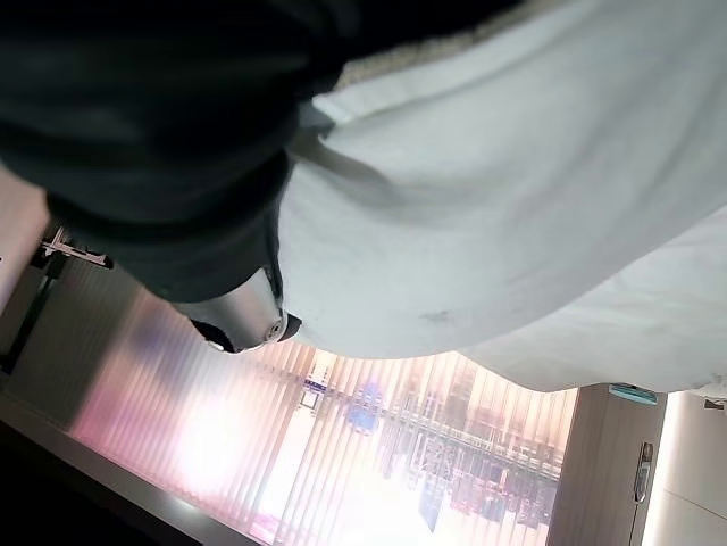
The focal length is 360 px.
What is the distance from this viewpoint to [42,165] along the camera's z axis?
0.074 metres

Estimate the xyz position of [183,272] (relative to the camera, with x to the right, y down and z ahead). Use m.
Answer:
(-0.052, -0.006, 0.114)

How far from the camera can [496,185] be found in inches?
4.44

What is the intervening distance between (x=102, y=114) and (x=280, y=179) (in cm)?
4.3

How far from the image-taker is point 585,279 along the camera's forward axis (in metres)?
0.150

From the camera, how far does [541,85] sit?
99mm

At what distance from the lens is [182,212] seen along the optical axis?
0.303 ft

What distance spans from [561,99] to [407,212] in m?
0.052

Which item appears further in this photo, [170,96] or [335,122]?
[335,122]

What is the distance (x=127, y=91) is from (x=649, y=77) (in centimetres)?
13.3

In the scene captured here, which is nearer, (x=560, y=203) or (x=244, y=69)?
(x=244, y=69)

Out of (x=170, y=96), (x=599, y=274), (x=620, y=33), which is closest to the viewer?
(x=170, y=96)

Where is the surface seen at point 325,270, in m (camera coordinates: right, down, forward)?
(-0.009, -0.008, 0.148)

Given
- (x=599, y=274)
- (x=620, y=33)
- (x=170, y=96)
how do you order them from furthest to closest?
(x=599, y=274) > (x=620, y=33) > (x=170, y=96)

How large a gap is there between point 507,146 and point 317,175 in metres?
0.056

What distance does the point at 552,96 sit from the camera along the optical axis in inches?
3.94

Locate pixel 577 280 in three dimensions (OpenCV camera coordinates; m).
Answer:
(0.096, -0.004, 0.149)

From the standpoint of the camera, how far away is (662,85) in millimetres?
100

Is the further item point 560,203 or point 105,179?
point 560,203

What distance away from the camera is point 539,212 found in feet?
0.404

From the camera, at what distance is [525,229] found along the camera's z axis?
128 millimetres

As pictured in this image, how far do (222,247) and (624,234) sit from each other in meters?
0.148

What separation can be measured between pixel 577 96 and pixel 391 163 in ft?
0.180
